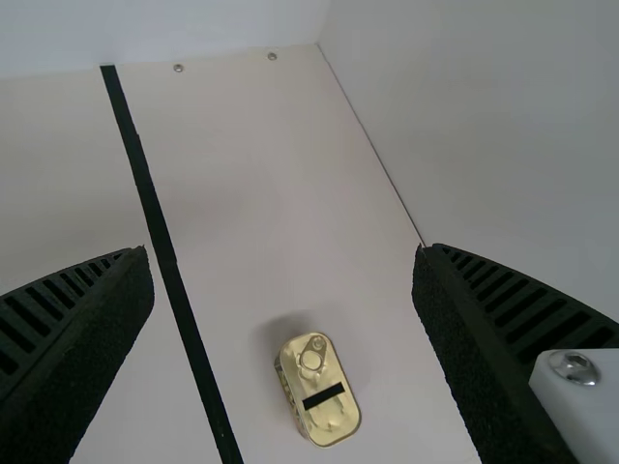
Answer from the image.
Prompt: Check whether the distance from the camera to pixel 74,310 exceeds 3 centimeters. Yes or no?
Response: yes

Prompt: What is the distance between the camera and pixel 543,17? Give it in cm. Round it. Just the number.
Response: 31

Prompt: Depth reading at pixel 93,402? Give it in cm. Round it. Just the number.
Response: 8

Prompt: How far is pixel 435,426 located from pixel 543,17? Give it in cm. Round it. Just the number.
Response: 41

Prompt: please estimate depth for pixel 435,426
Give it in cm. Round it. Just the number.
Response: 42

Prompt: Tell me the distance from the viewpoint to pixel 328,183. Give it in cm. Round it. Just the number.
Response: 51

